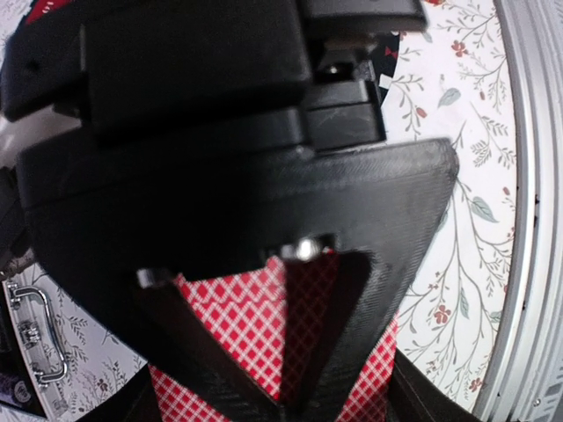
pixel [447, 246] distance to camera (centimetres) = 21.3
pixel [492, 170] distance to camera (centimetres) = 21.2
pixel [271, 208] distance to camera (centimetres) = 4.2
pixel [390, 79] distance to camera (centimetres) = 21.9
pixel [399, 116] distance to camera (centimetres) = 21.9
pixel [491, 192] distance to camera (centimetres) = 21.1
